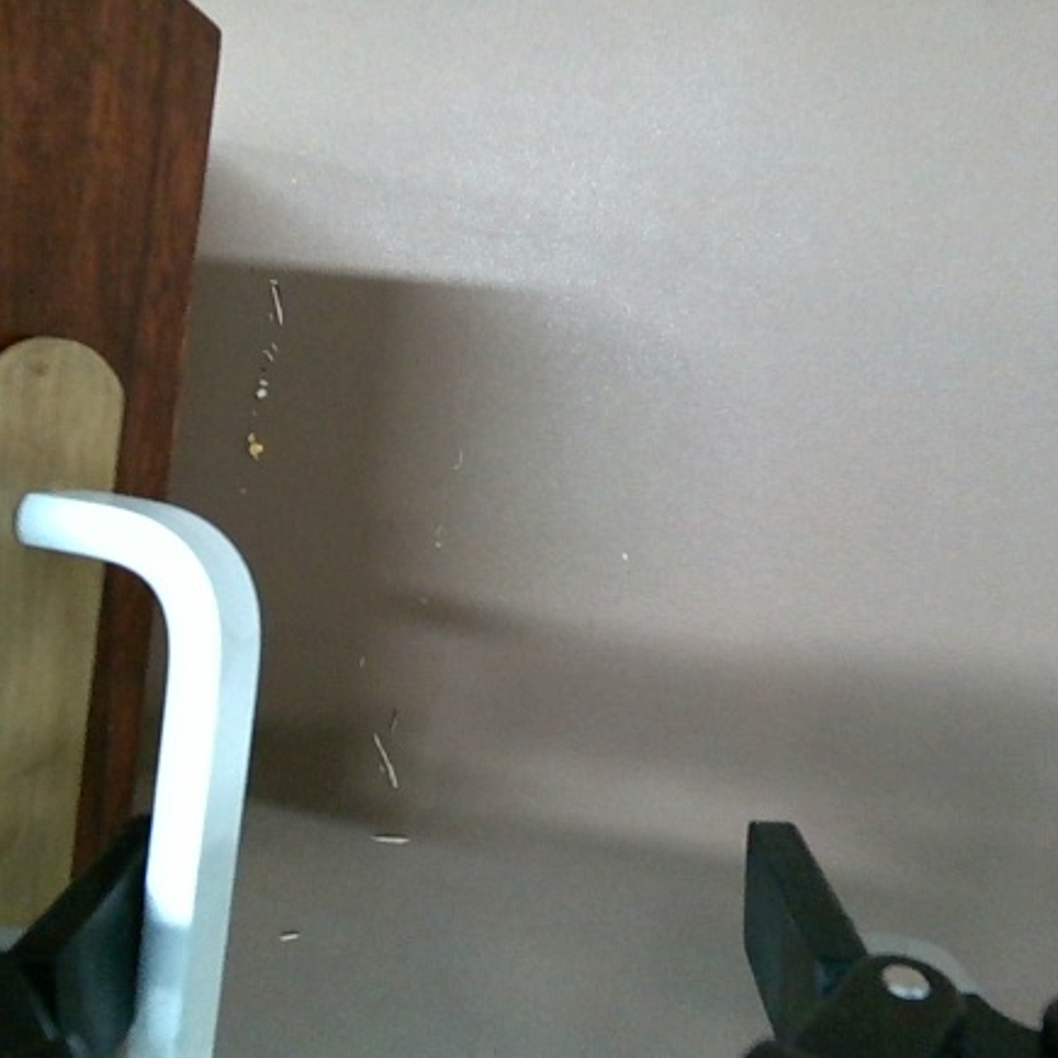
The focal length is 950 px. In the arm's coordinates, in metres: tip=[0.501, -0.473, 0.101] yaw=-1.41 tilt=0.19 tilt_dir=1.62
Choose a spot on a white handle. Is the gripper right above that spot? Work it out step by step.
White handle: pixel (203, 721)
Spot straight below the gripper: (567, 672)
Error right in the picture ≈ -0.026 m
Error up in the picture ≈ 0.034 m, ignoring height (the point only appears below the landing spot because of the viewpoint)
Picture right, in the arm's axes = (cos(yaw), sin(yaw)) = (cos(-1.41), sin(-1.41)) = (0.160, -0.987)
Picture up, in the arm's axes = (-sin(yaw), cos(yaw)) = (0.987, 0.160)
Move = error right × picture right + error up × picture up = -0.026 × (0.160, -0.987) + 0.034 × (0.987, 0.160) = (0.029, 0.031) m
Target = tip + move = (0.501, -0.473) + (0.029, 0.031) = (0.530, -0.442) m
Length of the move = √(0.029² + 0.031²) = 0.042 m
Lined up (within 0.02 m)? 0.042 ≥ 0.02, so no
